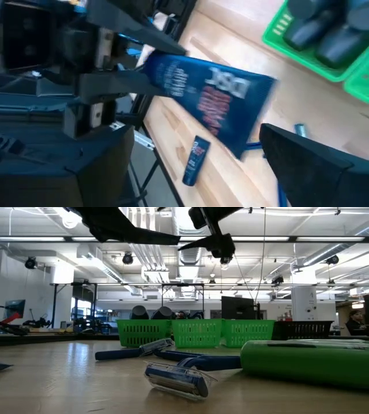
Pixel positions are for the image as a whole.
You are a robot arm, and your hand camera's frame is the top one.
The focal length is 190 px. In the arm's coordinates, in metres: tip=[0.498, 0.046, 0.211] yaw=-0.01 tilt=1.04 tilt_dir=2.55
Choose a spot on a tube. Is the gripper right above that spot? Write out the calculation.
Tube: pixel (210, 103)
Spot straight below the gripper: (332, 131)
Offset right in the image ≈ 0.010 m (measured parallel to the ground, though from here the point appears left of the landing spot)
Offset up in the image ≈ 0.017 m
Image right, in the arm's axes = (cos(yaw), sin(yaw)) = (cos(-0.01), sin(-0.01)) = (1.000, -0.010)
Image up, in the arm's axes = (-sin(yaw), cos(yaw)) = (0.010, 1.000)
Move = offset right × image right + offset up × image up = 0.010 × (1.000, -0.010) + 0.017 × (0.010, 1.000) = (0.010, 0.017) m
New position = tip + move = (0.498, 0.046) + (0.010, 0.017) = (0.508, 0.063) m
Distance to move = √(0.010² + 0.017²) = 0.01972 m
Lined up (within 0.02 m)? 0.01972 < 0.02, so yes
